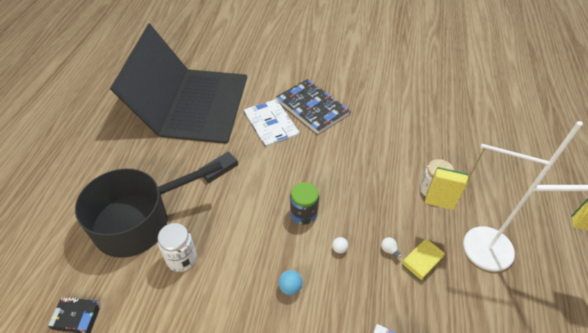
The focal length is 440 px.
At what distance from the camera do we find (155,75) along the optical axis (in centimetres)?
140.2

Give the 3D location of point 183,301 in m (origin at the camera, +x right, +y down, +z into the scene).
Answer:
(-0.261, 0.318, 1.031)

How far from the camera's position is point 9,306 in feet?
3.34

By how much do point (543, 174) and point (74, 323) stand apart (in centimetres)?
104.8

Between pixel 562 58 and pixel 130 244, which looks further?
pixel 562 58

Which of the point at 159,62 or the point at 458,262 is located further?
the point at 159,62

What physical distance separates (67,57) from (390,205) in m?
1.28

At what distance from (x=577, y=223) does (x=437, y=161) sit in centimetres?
36.7

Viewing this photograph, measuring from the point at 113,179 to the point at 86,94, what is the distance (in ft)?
1.63

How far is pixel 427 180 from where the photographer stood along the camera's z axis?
1190 mm

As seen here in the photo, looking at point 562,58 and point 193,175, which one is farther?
point 562,58

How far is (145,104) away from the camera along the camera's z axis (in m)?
1.33

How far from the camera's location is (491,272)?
3.574 ft

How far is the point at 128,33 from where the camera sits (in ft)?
5.63

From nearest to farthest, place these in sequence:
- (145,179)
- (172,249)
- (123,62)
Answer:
(172,249) → (145,179) → (123,62)

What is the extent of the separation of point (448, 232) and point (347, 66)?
73.2 cm

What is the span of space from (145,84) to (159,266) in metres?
0.58

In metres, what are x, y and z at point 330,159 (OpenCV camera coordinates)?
(0.110, -0.020, 1.317)

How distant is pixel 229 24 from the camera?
1.76 m

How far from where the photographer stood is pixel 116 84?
1.25 meters

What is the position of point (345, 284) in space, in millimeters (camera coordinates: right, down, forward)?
(126, 287, 1065)

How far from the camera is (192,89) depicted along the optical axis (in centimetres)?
149.3

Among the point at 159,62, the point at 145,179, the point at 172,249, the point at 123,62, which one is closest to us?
the point at 172,249
